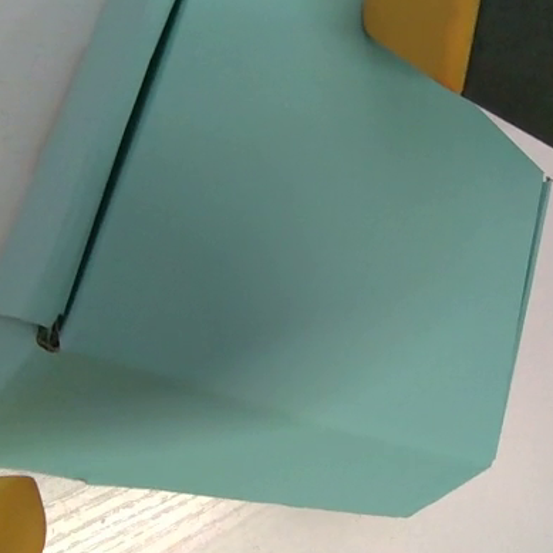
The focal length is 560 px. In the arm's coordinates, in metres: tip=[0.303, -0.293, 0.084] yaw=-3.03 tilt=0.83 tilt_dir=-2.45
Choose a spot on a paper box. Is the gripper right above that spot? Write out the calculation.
Paper box: at (289, 239)
Where the gripper would land: (188, 443)
Error right in the image ≈ 0.021 m
Error up in the image ≈ 0.046 m
Image right, in the arm's axes = (cos(yaw), sin(yaw)) = (cos(-3.03), sin(-3.03)) = (-0.994, -0.111)
Image up, in the arm's axes = (-sin(yaw), cos(yaw)) = (0.111, -0.994)
Move = error right · image right + error up · image up = 0.021 · (-0.994, -0.111) + 0.046 · (0.111, -0.994) = (-0.016, -0.048) m
Target = tip + move = (0.303, -0.293) + (-0.016, -0.048) = (0.287, -0.341) m
Distance to move = √((-0.016)² + (-0.048)²) = 0.051 m
Lined up (within 0.02 m)? 0.051 ≥ 0.02, so no
